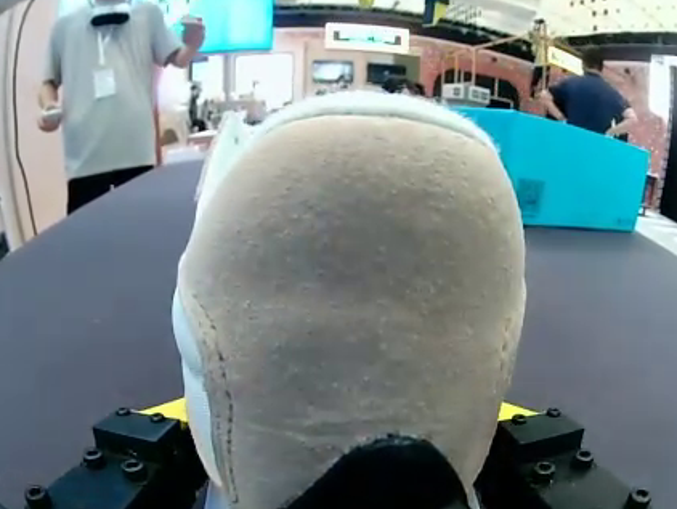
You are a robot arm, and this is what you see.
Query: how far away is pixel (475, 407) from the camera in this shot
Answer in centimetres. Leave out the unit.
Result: 5.9
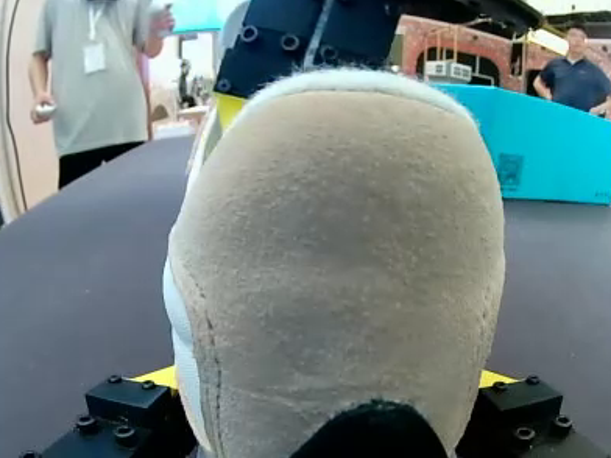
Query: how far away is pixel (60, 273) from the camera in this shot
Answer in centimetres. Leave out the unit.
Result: 21.7
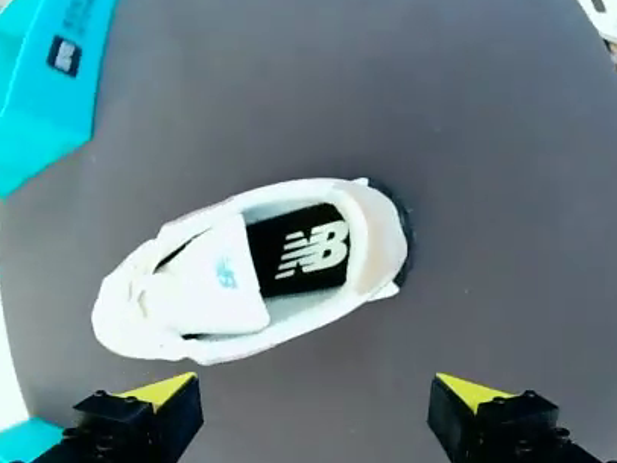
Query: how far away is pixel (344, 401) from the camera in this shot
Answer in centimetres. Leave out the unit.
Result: 25.0
